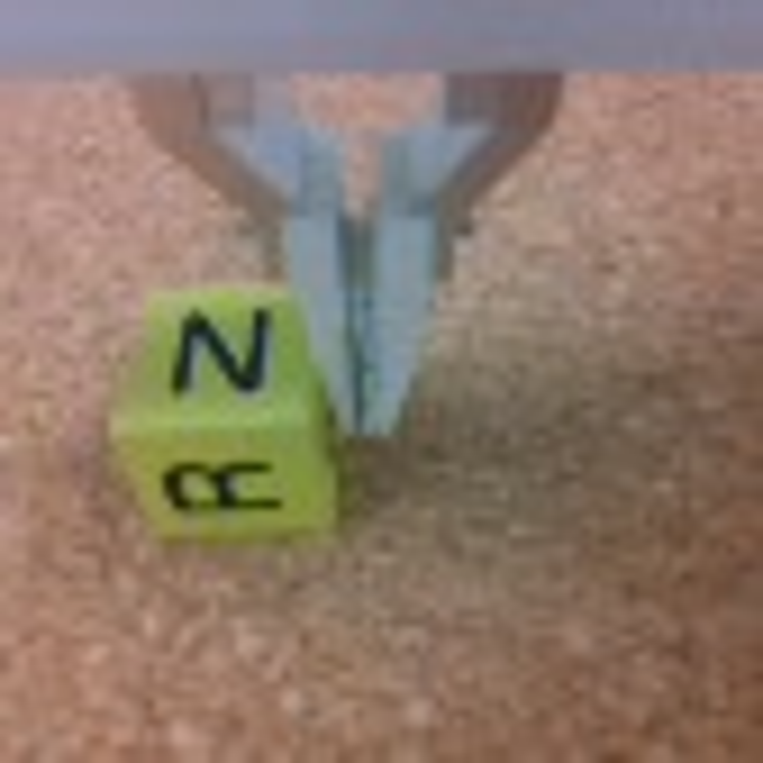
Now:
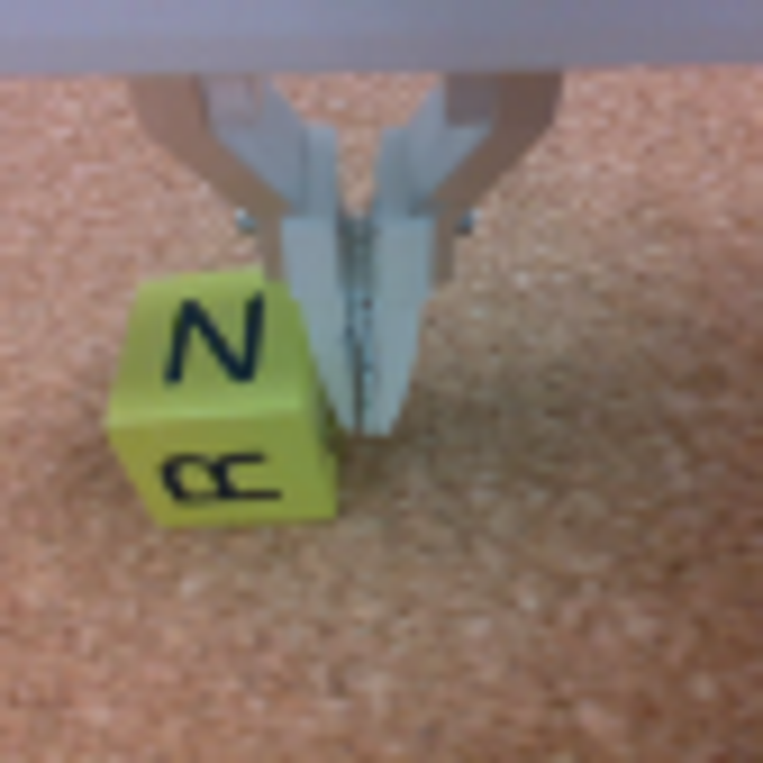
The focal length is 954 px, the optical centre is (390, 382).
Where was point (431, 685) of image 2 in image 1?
[41, 711]
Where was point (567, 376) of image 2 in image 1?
hidden
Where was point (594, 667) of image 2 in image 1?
[200, 685]
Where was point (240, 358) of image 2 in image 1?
moved
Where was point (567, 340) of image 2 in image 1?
hidden
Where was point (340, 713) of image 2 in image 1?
out of view
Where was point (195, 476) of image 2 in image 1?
moved
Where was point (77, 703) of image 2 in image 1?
out of view
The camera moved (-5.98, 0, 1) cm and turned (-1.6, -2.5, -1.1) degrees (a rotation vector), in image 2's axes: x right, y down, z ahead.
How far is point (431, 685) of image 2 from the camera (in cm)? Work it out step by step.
Match in image 1: (41, 711)
Lens distortion: small
Corrected for the turn = (41, 711) rotated by (1.6, 2.5, 1.1) degrees = (85, 671)
Shift in x = 85 - 431 = -346 px
Pixels from centre = 85 - 390 = -305 px
Depth = (focal length × move right - pixels from centre × move ahead) / shift = (954 × (-5.98) - (-305) × 1) / (-346) = (-5704.92 - (-305)) / (-346) = -5399.92 / (-346) = 15.6 cm
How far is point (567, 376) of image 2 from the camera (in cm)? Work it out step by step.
Match in image 1: hidden, so can't triangulate
Estimated depth ≈ 19.7 cm
